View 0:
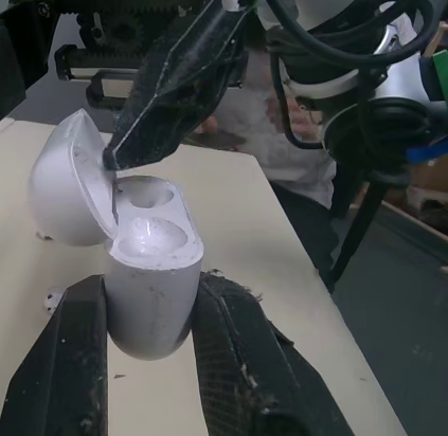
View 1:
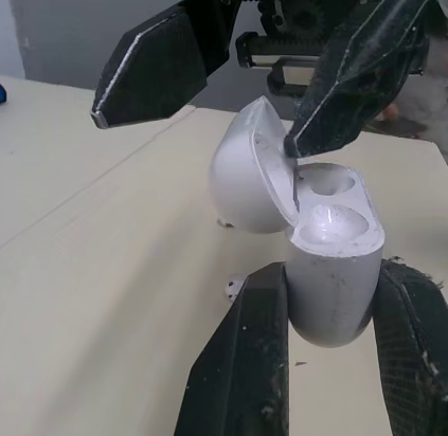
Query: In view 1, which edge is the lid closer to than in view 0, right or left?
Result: Right.
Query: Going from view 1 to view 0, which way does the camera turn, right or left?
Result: Right.
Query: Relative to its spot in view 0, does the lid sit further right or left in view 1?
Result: Right.
